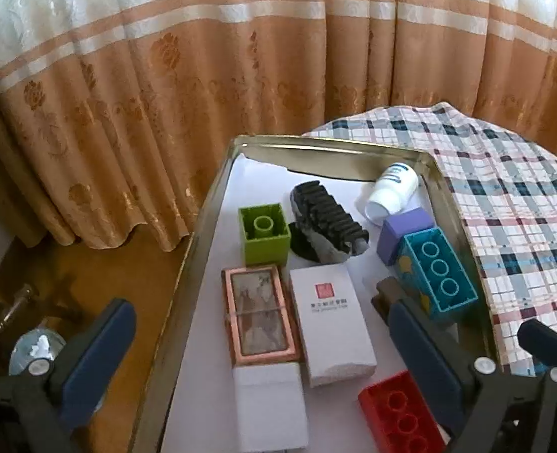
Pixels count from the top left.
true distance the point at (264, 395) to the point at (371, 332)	8.8 cm
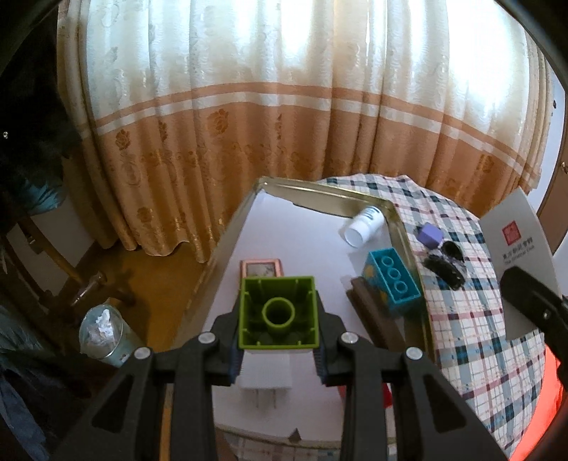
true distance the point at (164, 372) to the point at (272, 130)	57.2 cm
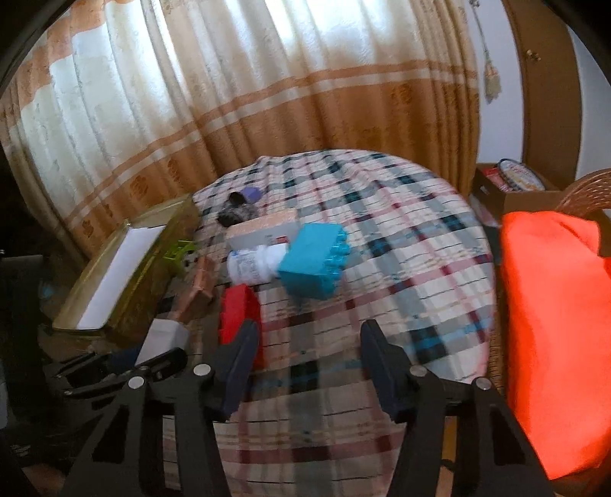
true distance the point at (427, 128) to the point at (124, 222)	87.1 cm
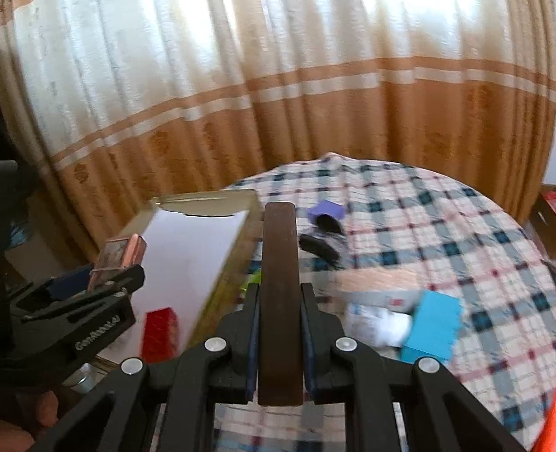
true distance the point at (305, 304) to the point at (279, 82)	61.8 cm
